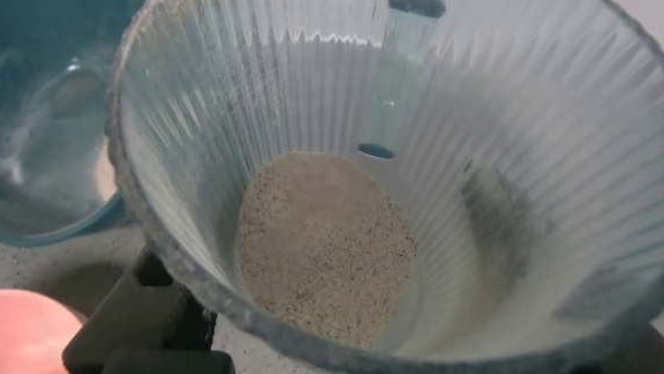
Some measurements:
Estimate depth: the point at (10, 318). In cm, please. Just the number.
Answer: 21.8
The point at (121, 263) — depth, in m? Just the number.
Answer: 0.291
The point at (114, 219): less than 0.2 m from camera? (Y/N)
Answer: N
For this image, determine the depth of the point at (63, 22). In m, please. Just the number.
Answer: 0.311
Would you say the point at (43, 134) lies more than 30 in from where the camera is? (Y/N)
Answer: N
